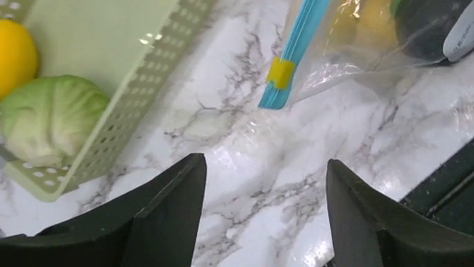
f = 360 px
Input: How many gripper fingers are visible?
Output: Two gripper fingers are visible.
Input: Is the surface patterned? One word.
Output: Yes
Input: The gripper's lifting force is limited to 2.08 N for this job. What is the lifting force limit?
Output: 2.08 N
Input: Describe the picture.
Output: A dark two-fingered gripper is over a white marble-patterned surface, with a bin holding a pale green cabbage-like item on the left and a clear bag with a blue strip at the top right.
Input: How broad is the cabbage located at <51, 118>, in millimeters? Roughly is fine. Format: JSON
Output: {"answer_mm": 83}
